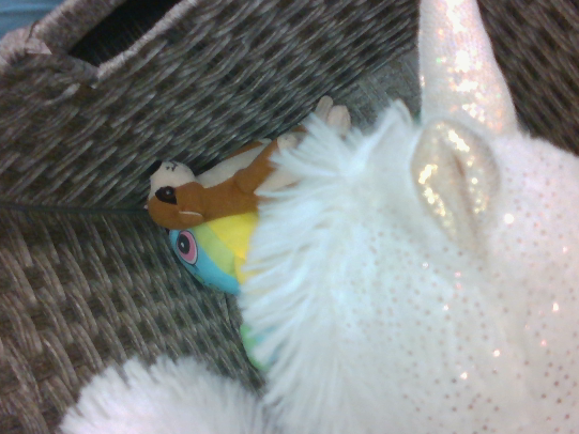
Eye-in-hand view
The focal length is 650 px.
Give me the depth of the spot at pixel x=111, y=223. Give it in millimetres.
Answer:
333 mm
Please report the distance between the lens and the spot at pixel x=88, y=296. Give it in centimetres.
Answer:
28.6 cm
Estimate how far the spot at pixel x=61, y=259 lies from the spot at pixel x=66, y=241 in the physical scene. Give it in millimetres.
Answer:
12 mm
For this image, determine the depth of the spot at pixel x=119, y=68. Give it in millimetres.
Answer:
224 mm
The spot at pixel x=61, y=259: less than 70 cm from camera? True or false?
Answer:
true
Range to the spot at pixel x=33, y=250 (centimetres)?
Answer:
27.3 cm
